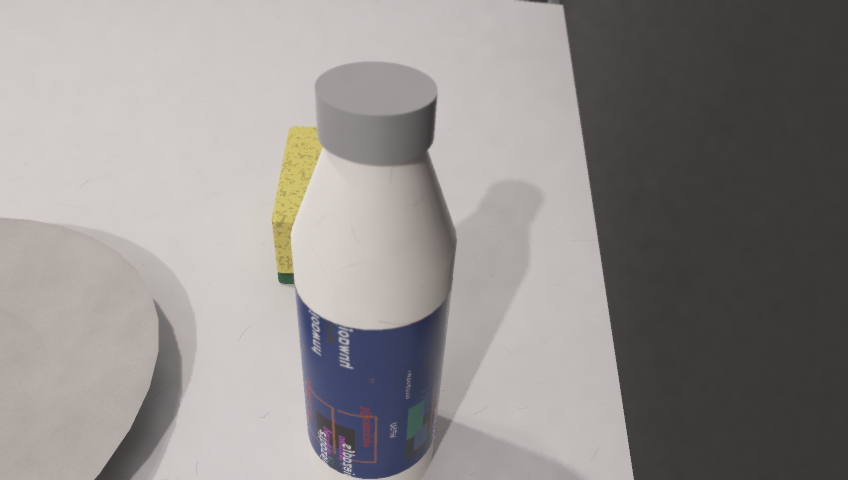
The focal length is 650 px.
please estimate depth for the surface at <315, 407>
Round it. 21 centimetres
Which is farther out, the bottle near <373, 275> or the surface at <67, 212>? the surface at <67, 212>
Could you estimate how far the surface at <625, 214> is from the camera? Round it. 31 centimetres
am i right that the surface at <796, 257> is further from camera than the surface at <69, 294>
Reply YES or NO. NO
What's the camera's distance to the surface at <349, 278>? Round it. 17 centimetres
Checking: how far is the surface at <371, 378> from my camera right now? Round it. 19 centimetres
